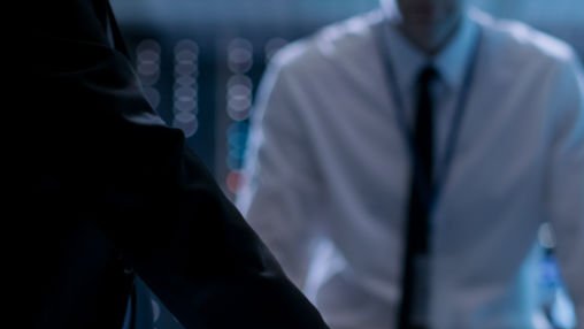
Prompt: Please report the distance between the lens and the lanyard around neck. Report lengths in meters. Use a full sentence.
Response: The z-distance from the camera to the lanyard around neck is 2.30 m.

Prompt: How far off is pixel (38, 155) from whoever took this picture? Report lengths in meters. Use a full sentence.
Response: The image puts pixel (38, 155) at a depth of 1.50 m.

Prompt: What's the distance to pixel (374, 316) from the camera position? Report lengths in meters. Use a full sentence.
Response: The scene depth at pixel (374, 316) is 2.28 m.

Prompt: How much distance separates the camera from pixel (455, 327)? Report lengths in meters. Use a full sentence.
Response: From where the picture was taken, pixel (455, 327) is about 2.31 m away.

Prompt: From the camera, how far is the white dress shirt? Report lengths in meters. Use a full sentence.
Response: The white dress shirt has a depth from the camera of 2.31 m.

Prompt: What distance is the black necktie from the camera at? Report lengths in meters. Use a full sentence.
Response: The black necktie lies at roughly 2.26 m from the camera.

